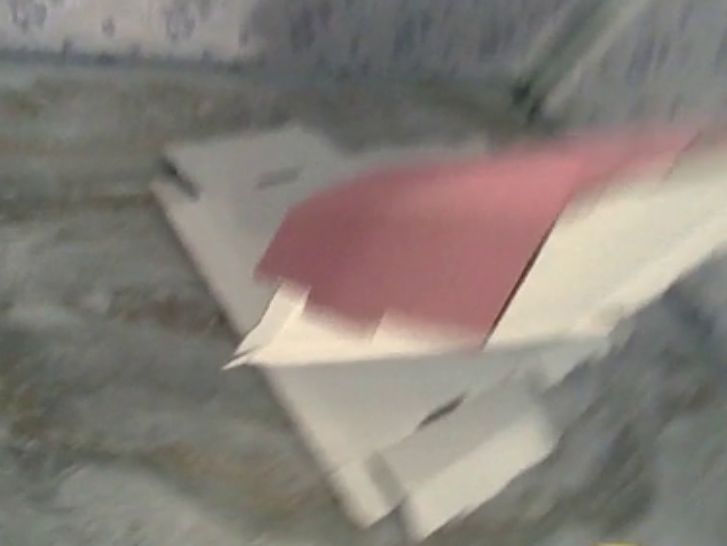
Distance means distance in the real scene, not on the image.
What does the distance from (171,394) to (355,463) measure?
0.111m

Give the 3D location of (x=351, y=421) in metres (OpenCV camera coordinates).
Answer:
(-0.007, 0.087, 0.443)

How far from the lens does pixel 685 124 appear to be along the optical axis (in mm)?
762

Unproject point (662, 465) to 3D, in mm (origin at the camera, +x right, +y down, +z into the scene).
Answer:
(214, 140, 565)

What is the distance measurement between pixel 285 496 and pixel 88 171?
24.4cm

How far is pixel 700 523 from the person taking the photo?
0.545 meters

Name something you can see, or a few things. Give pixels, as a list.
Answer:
- flat pink-and-white cardboard paper box (433, 239)

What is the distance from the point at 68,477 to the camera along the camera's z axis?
35.4cm

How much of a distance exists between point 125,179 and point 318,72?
0.835 ft

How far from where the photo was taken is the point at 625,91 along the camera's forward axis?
80.8 cm

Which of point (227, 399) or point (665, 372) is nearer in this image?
point (227, 399)

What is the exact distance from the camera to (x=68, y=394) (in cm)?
38.1

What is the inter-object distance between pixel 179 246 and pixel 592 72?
1.768ft

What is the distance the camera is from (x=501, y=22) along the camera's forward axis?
0.778m

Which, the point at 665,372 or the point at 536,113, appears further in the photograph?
the point at 536,113

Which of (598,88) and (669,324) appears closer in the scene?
(669,324)

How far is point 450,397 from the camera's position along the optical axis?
0.486m

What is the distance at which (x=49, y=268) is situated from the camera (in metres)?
0.422
